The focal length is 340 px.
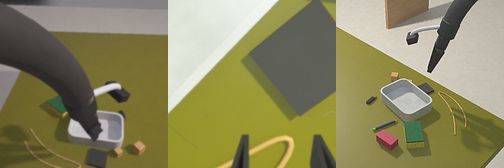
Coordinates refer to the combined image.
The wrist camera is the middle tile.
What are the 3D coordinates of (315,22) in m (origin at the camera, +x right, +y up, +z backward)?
(0.041, 0.039, -0.216)

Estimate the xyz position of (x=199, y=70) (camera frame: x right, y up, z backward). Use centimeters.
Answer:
(-3.1, 0.8, -19.9)

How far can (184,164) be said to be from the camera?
26.4 cm

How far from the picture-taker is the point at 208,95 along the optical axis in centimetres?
24.6

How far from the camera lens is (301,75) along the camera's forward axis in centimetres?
22.6

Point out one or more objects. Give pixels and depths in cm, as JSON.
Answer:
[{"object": "tile", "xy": [309, 58], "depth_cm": 22.3}]

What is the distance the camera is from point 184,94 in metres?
0.20

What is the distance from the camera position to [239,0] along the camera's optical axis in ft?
0.73

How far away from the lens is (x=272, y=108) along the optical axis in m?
0.24

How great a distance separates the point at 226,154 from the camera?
0.26m

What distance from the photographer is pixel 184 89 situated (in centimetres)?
20.3
